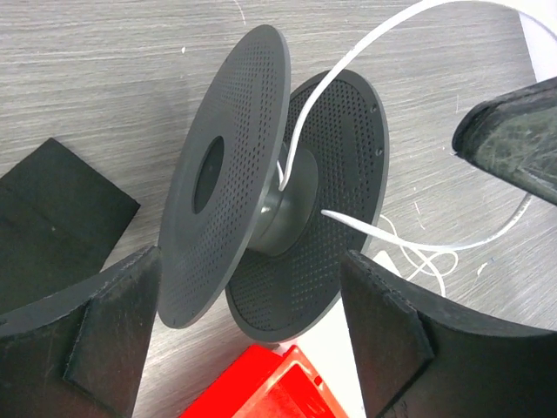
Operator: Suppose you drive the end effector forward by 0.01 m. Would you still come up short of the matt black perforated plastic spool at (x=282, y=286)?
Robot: yes
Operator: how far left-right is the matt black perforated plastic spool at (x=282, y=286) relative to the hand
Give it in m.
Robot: 0.020 to the right
